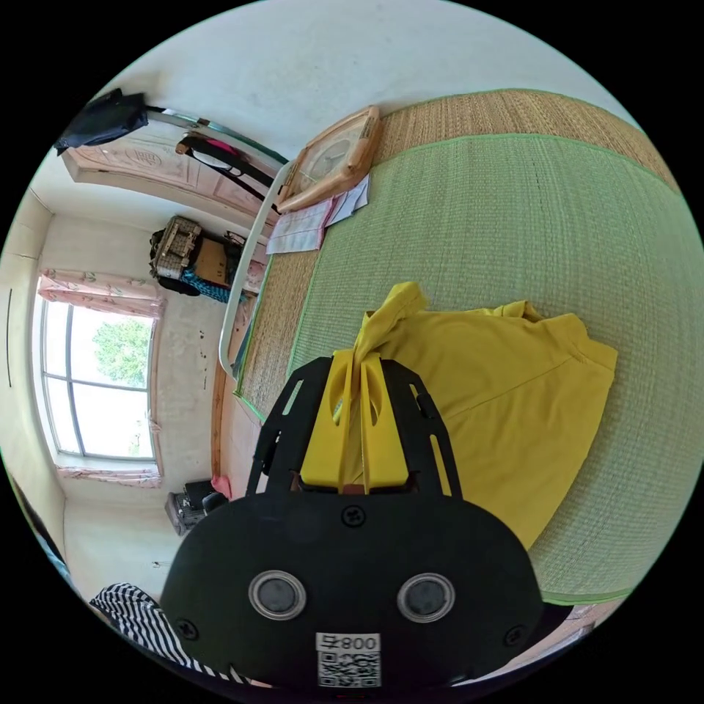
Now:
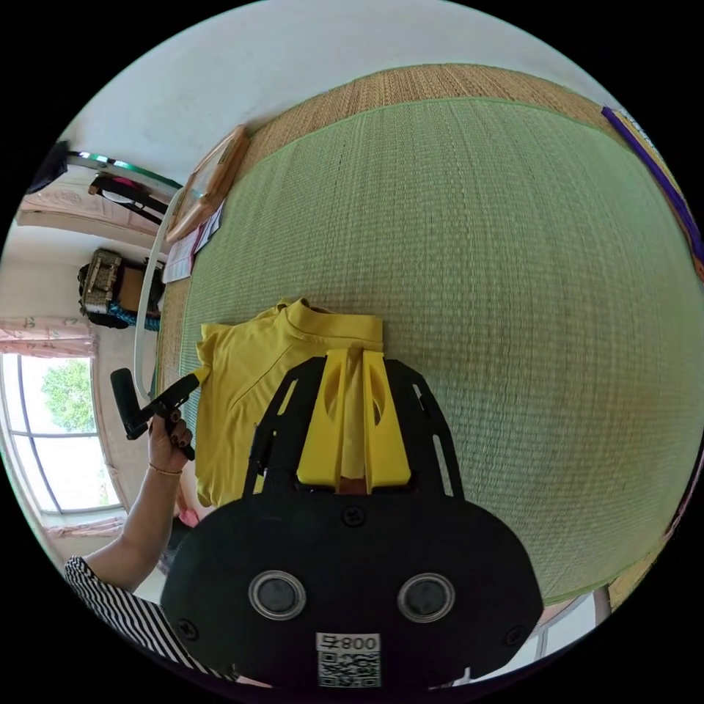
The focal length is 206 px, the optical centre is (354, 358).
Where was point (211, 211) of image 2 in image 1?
[350, 185]
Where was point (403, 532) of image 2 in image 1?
on the gripper
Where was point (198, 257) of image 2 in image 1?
[332, 231]
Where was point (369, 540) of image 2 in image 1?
on the gripper
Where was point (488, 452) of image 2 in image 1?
[636, 462]
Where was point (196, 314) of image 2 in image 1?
[332, 291]
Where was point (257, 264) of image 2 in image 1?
[451, 255]
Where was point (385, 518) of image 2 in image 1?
on the gripper
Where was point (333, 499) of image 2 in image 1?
on the gripper
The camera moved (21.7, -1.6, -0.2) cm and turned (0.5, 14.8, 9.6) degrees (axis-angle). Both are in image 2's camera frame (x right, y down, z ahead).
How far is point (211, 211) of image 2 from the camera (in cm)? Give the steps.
Match in image 1: (350, 185)
Lens distortion: too large to triangulate
Depth: about 42.0 cm
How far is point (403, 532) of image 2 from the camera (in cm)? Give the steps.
Match in image 1: it moves with the camera, so can't triangulate
Depth: about 4.1 cm
